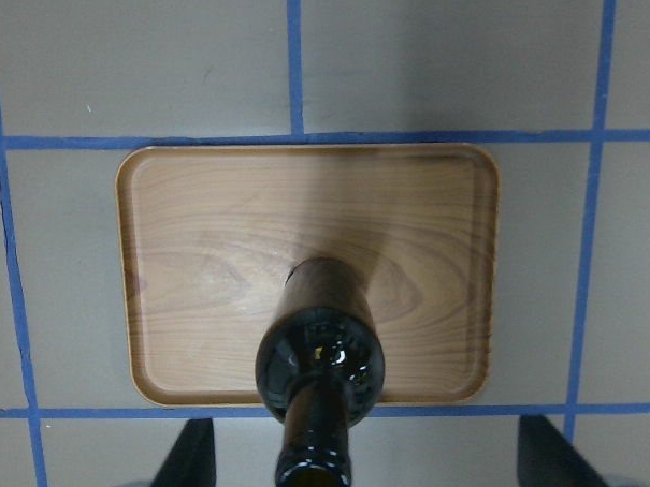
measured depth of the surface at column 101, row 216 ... 16.3 inches
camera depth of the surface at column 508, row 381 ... 17.4 inches
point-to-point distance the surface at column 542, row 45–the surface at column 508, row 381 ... 11.2 inches
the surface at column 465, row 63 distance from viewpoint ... 15.4 inches
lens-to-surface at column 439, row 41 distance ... 15.3 inches
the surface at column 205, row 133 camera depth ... 15.8 inches
